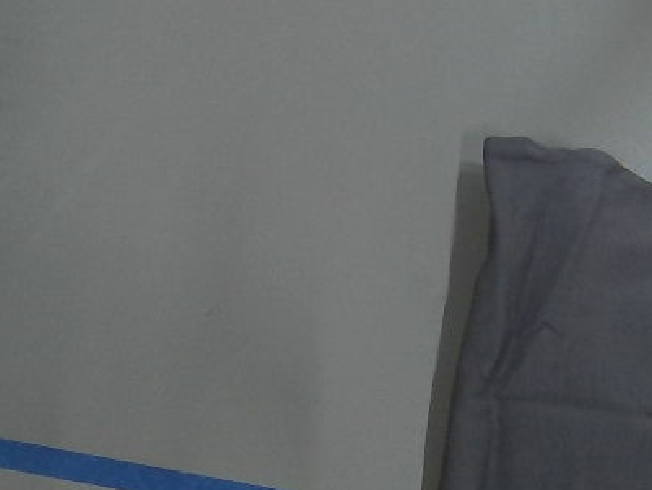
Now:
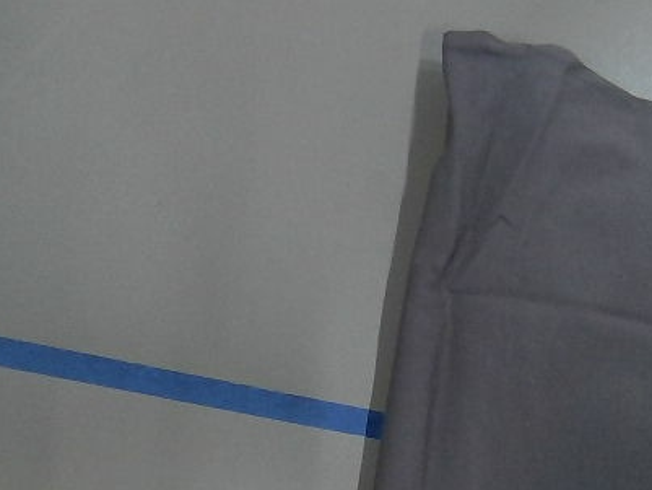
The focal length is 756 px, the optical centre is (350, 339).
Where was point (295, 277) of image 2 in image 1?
[342, 383]
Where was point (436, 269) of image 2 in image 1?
[481, 373]
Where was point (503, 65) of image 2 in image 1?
[542, 167]
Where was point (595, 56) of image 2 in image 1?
[632, 153]
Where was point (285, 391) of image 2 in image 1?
out of view
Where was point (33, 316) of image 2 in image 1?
[89, 428]
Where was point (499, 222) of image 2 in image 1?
[542, 323]
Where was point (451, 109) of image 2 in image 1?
[492, 212]
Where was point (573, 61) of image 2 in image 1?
[612, 163]
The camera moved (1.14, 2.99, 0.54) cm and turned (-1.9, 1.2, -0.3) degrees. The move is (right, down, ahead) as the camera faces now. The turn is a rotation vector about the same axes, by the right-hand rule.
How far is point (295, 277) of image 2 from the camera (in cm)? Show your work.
In image 1: (342, 383)
Lens distortion: small
With the camera's turn undone = (342, 383) rotated by (1.9, -1.2, 0.3) degrees = (326, 358)
Parallax in y = 358 − 277 = 81 px
Pixels from centre = 358 − 339 = 19 px
Depth = (focal length × move down − pixels from centre × move ahead) ÷ parallax = (756 × 2.99 − 19 × 0.54) ÷ 81 = (2260.44 − 10.26) ÷ 81 = 2250.18 ÷ 81 = 27.8 cm
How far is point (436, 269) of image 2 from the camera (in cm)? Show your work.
In image 1: (481, 373)
Lens distortion: small
With the camera's turn undone = (481, 373) rotated by (1.9, -1.2, 0.3) degrees = (465, 348)
Parallax in y = 348 − 269 = 79 px
Pixels from centre = 348 − 339 = 9 px
Depth = (focal length × move down − pixels from centre × move ahead) ÷ parallax = (756 × 2.99 − 9 × 0.54) ÷ 79 = (2260.44 − 4.86) ÷ 79 = 2255.58 ÷ 79 = 28.6 cm
